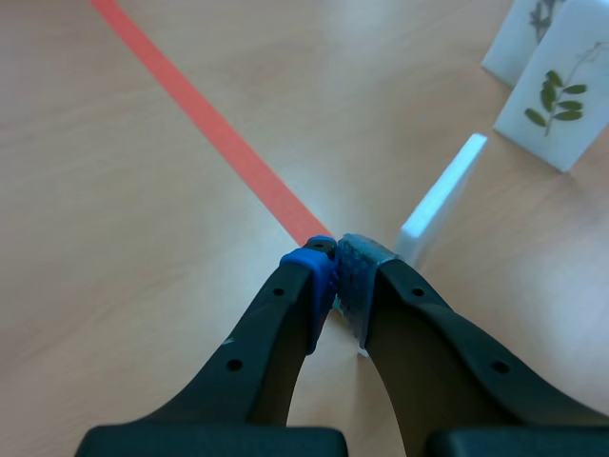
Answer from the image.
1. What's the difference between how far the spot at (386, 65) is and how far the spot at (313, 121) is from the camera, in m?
0.049
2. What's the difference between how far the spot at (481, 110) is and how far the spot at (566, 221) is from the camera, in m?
0.058
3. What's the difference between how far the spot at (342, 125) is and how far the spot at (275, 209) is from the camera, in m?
0.047
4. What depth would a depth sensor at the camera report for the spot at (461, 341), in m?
0.072
